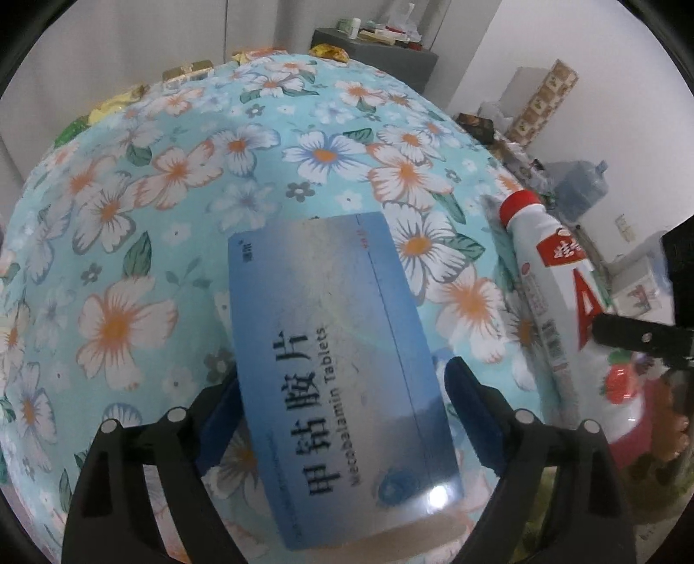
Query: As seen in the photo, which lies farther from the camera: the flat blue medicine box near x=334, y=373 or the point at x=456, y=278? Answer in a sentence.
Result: It's the point at x=456, y=278.
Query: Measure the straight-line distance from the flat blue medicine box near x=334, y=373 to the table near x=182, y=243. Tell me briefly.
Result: approx 10.8 centimetres
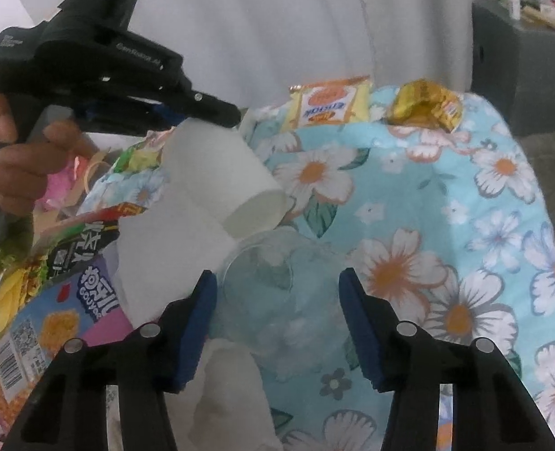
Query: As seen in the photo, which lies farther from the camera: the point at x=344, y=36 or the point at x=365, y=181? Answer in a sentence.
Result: It's the point at x=344, y=36.
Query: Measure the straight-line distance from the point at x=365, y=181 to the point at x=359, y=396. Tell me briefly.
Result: approx 13.3 centimetres
